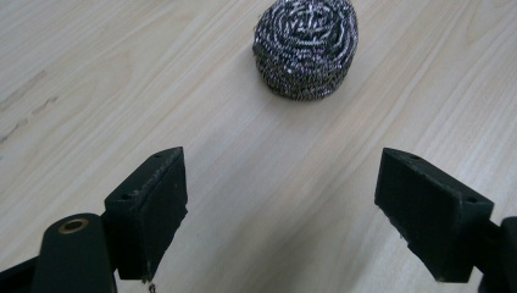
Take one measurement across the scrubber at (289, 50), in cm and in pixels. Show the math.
Actual size ≈ 5.4 cm
Edges: (253, 50), (355, 50)
Apparent size = 355 − 253 = 102 px
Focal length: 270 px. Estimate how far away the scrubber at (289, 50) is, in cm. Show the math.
Depth = focal length × actual size ÷ apparent size = 270 × 5.4 ÷ 102 = 14.3 cm
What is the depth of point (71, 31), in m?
0.201
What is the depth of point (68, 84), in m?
0.183
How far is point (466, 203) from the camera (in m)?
0.064
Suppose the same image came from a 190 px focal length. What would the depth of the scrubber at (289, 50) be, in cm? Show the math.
Depth = focal length × actual size ÷ apparent size = 190 × 5.4 ÷ 102 = 10.1 cm
